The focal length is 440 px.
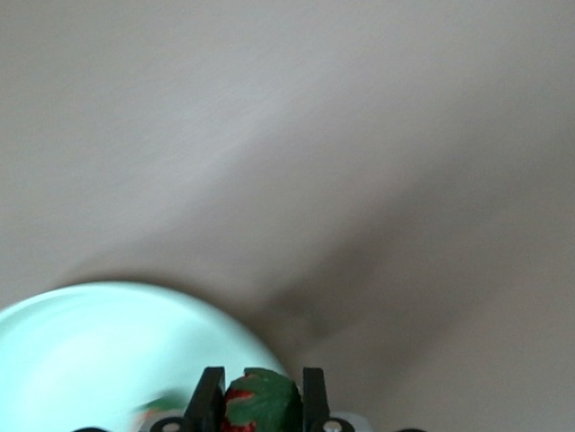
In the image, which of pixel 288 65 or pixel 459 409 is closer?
pixel 288 65

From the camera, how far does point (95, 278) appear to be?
0.238 metres

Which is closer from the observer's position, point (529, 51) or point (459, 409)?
point (529, 51)

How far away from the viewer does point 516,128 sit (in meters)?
0.231

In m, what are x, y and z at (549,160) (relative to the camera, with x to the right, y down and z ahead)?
(0.141, -0.030, 0.234)

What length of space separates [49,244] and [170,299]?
0.251 ft

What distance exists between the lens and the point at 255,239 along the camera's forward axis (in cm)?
23.6

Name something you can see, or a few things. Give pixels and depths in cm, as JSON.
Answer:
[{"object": "plate", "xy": [49, 371], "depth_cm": 23.8}, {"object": "strawberry", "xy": [260, 422], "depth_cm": 13.3}]

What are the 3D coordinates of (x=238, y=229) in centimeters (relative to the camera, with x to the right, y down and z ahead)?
(-2.6, 0.7, 23.6)

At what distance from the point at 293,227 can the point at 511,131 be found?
0.126 metres

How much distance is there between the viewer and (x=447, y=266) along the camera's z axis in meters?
0.240

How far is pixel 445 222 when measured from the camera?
0.777ft

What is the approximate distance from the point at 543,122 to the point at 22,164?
277mm

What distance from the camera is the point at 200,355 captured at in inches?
9.25

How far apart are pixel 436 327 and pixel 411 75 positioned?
0.138 m

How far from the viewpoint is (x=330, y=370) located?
24.6 cm

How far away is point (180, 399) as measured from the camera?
0.240 meters
